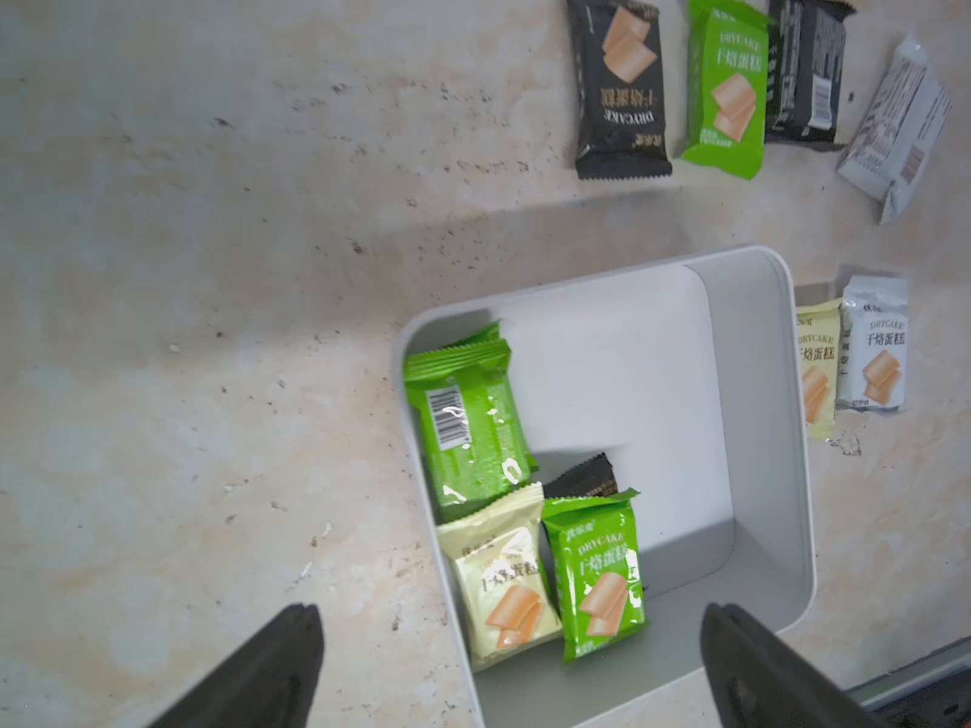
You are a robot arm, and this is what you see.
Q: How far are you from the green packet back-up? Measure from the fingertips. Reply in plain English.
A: Approximately 3.6 inches.
